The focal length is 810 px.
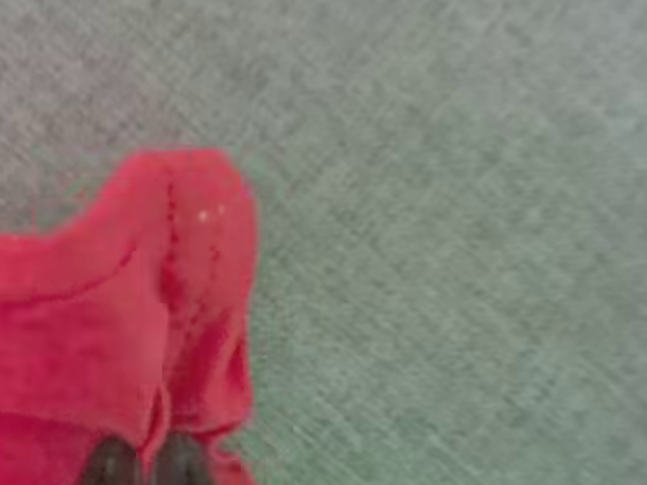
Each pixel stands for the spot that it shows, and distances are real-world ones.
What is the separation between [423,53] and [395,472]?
0.186 feet

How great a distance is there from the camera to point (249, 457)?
0.11 meters

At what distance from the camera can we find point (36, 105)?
0.357ft

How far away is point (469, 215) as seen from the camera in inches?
4.63

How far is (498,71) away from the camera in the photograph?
12.1 cm

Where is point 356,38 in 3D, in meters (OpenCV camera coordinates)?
(0.004, -0.027, 0.118)

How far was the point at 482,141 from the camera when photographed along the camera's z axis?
11.9 centimetres

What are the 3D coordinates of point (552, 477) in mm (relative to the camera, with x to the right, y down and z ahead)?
(31, 32, 116)

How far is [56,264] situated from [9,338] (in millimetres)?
12

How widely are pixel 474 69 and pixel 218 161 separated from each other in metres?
0.04

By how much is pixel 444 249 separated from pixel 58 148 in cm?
5.4

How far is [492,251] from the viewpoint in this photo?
11.8cm

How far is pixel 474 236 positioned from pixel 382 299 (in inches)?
0.58

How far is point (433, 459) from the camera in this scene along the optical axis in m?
0.11

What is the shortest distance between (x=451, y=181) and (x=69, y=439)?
0.06 meters

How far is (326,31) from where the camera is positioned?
0.12 meters

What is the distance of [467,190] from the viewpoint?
118 millimetres

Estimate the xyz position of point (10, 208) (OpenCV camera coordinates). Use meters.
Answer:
(-0.042, -0.005, 0.106)
